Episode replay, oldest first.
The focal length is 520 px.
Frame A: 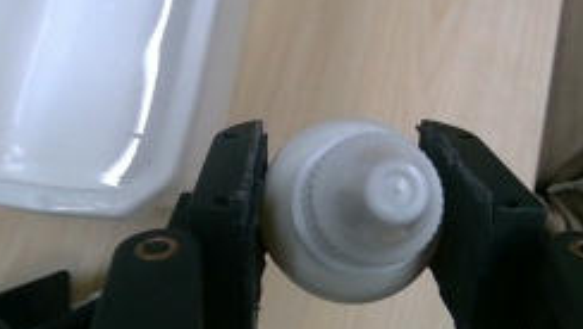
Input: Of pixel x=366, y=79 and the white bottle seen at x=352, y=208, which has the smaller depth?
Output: white bottle seen at x=352, y=208
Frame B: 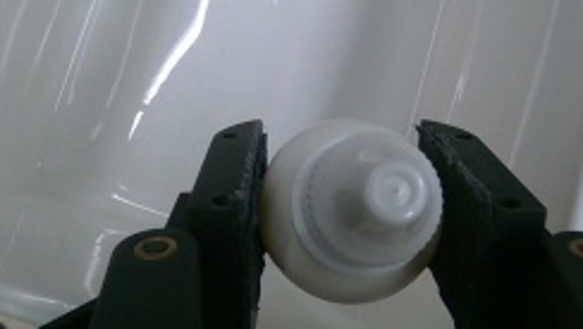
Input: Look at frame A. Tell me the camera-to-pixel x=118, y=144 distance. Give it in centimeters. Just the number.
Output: 28.7
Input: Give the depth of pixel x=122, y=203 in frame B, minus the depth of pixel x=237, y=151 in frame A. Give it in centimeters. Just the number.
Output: 12.9
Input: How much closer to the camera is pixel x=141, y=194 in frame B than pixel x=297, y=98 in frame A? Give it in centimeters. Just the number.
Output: 6.8
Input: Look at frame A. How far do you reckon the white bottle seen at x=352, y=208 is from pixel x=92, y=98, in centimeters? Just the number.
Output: 24.7
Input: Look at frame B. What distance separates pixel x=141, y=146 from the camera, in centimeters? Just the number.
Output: 22.3
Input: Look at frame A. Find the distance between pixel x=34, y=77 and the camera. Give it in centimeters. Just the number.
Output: 29.1
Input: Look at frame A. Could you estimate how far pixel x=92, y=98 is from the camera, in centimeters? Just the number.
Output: 29.0
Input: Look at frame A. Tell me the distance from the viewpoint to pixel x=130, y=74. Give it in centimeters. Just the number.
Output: 29.2
